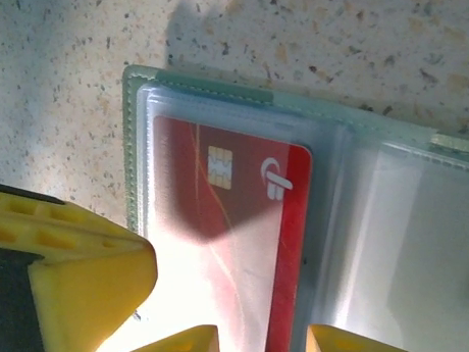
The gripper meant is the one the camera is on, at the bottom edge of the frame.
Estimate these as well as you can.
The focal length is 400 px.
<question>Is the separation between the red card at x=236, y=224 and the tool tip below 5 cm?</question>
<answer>Yes.</answer>
